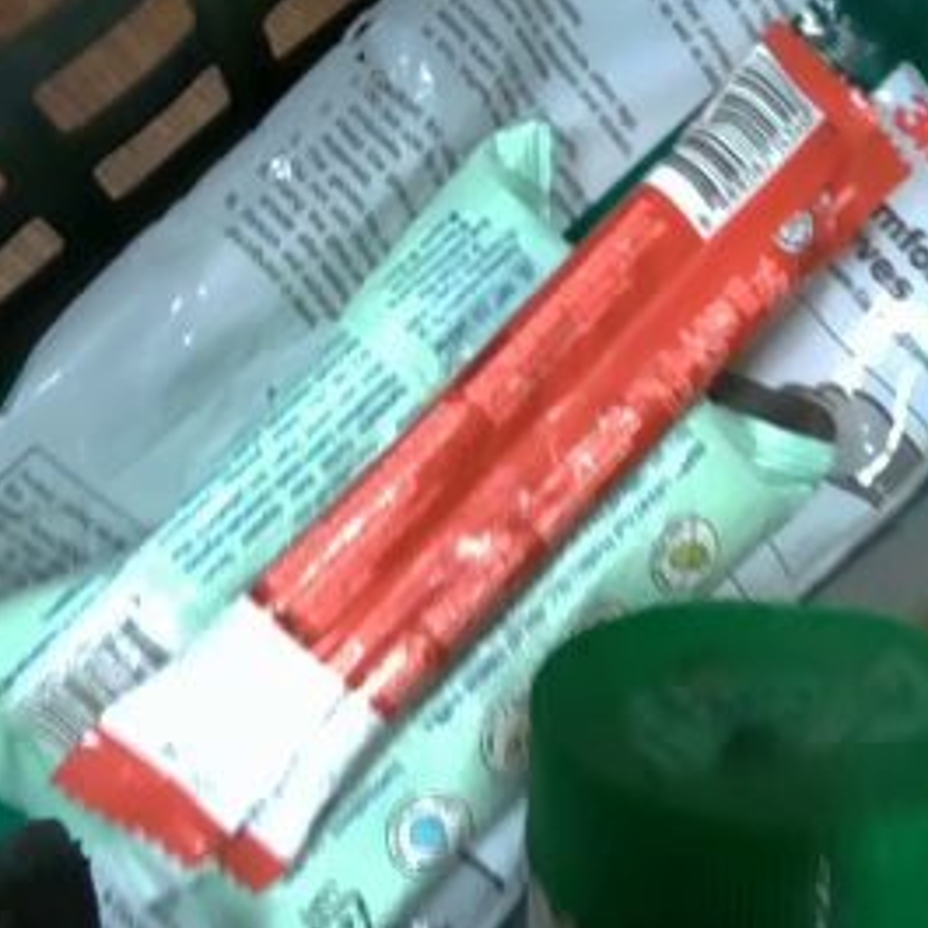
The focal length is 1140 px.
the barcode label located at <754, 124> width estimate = 0.5 in
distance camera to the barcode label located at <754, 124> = 6.9 in
